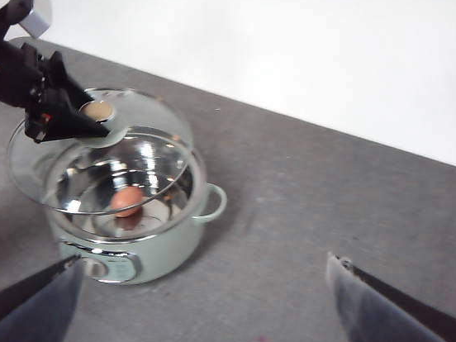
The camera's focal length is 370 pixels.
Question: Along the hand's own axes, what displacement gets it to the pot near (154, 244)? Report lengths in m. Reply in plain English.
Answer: Move the gripper 0.080 m left, 0.176 m down and 0.330 m forward.

